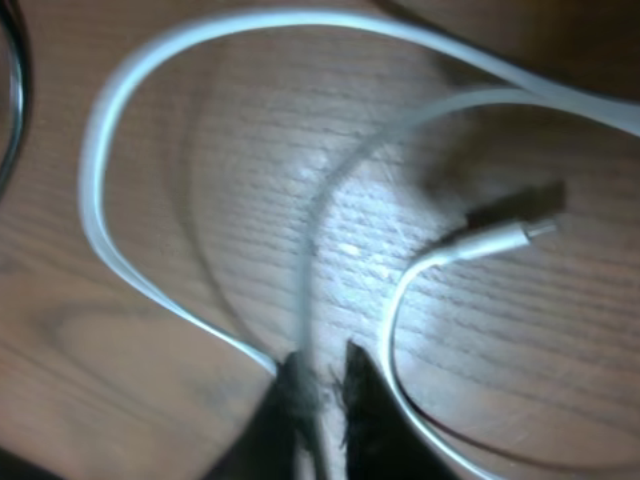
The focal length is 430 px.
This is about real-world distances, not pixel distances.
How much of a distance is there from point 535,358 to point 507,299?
22 mm

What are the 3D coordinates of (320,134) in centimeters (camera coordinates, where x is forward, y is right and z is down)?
(11.9, 0.0, -2.9)

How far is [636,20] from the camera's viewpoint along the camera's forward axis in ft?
0.279

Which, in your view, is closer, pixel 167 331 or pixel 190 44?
pixel 190 44

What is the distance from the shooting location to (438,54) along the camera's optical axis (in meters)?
0.100

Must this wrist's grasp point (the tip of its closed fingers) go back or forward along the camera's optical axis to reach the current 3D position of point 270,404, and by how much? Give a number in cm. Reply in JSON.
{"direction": "back", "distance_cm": 2.1}

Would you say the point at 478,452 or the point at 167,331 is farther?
the point at 167,331

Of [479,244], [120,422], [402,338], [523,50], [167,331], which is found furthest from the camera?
[120,422]

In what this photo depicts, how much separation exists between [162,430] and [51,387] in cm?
7.9

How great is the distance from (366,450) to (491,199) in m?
0.071

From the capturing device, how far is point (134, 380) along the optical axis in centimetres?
21.3

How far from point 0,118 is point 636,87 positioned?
0.657 feet

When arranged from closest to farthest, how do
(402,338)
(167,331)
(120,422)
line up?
(402,338) → (167,331) → (120,422)

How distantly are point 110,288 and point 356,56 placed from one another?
0.469ft

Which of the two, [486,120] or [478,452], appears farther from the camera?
[478,452]

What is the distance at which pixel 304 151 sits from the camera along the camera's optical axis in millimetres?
123

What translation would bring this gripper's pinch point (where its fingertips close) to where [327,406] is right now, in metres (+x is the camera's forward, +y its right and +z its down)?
(0.073, 0.004, 0.030)

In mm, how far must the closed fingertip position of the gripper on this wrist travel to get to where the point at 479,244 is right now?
60

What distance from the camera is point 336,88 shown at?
11.2 cm

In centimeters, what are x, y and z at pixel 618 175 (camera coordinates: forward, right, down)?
(9.9, 6.8, -1.5)

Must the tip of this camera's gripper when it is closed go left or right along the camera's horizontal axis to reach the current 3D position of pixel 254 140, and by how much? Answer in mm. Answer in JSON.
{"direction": "left", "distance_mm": 18}

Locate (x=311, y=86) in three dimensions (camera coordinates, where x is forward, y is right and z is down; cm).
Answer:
(11.4, -0.2, -4.1)

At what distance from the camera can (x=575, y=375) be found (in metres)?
0.126

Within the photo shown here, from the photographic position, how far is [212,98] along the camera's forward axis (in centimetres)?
12.6

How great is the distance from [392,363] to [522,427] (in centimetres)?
4.6

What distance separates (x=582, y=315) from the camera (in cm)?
11.7

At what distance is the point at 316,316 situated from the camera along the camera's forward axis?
5.92 inches
